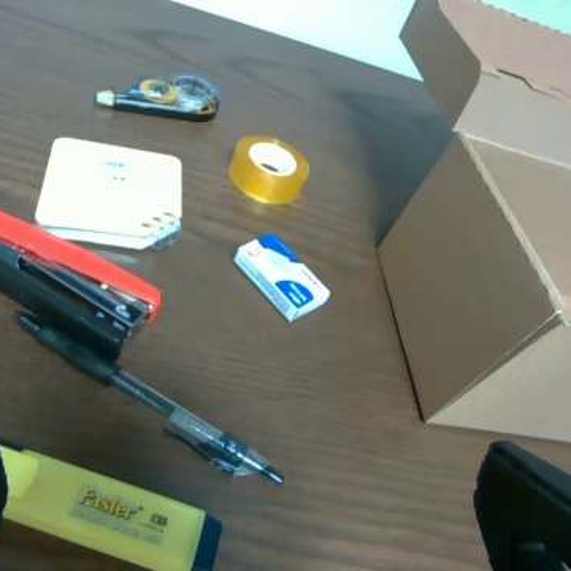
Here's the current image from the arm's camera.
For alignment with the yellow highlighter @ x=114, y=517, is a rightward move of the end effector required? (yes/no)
no
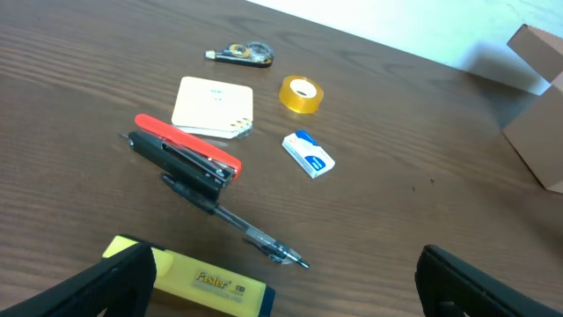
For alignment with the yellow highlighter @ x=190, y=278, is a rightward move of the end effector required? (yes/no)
no
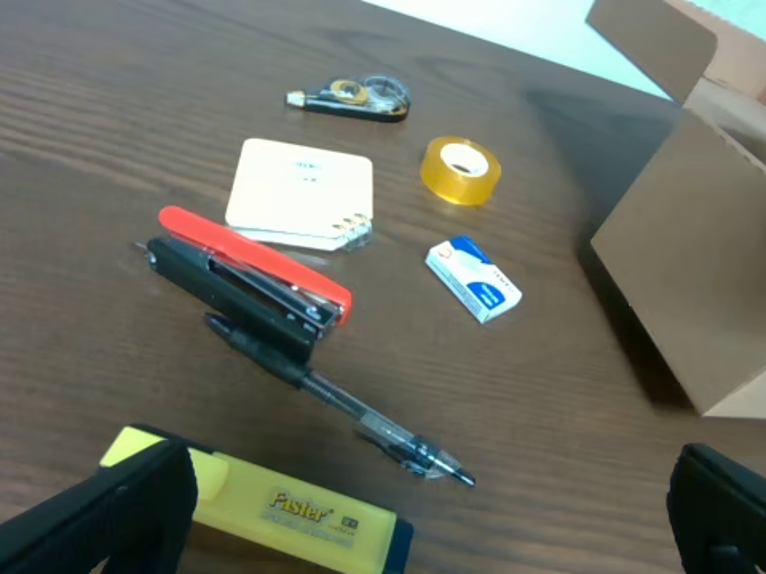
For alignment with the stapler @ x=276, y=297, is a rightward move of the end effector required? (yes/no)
no
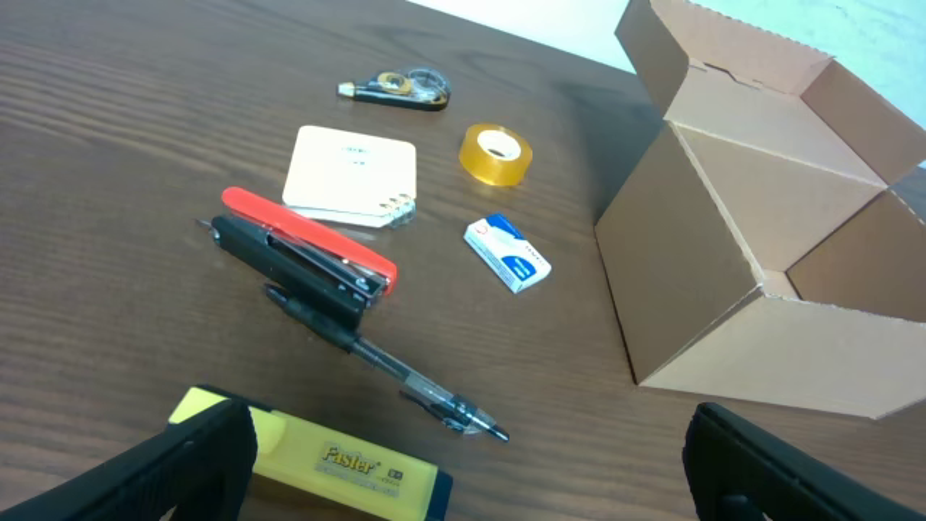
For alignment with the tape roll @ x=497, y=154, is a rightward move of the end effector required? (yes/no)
yes
